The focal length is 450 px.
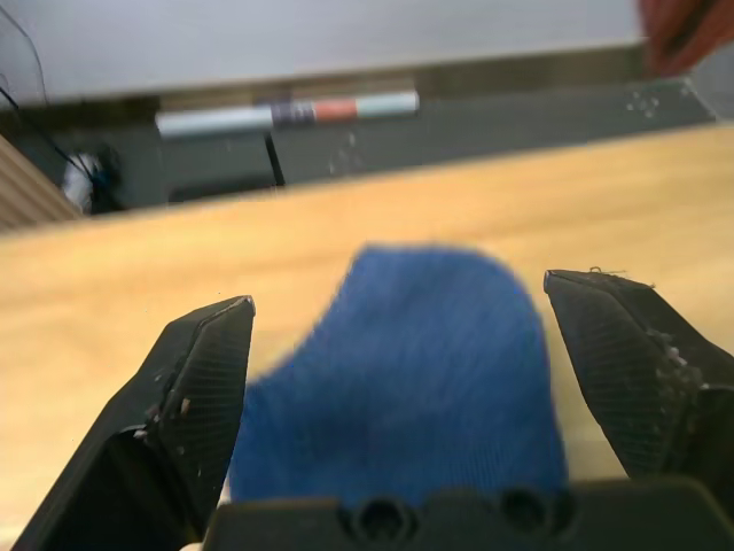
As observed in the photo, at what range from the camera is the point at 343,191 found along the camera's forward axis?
0.187 metres

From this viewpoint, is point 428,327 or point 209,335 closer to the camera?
point 209,335

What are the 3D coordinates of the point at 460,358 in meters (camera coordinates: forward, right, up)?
(0.121, 0.025, -0.024)

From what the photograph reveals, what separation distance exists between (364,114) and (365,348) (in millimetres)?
966

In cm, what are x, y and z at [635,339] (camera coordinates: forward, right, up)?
(7.0, 4.2, -1.1)

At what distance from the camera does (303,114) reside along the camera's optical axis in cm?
101.6

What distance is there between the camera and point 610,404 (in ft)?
0.256

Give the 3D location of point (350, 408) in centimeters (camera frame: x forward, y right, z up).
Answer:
(11.2, -0.4, -3.4)

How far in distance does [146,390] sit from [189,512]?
0.021 meters

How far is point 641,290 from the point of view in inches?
3.09

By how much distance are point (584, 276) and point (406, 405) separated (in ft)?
0.173

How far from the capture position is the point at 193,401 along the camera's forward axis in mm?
69

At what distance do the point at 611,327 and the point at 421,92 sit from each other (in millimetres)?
1033

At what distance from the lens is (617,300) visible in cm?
7.6

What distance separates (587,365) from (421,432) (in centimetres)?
4.4

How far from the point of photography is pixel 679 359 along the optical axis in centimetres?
6.3

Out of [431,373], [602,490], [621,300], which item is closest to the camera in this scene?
[602,490]

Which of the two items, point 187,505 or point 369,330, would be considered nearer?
point 187,505

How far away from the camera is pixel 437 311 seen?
132mm

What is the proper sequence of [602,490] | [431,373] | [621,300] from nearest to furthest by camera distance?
[602,490]
[621,300]
[431,373]

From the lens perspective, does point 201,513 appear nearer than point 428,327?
Yes

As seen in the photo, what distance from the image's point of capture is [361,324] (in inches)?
5.08
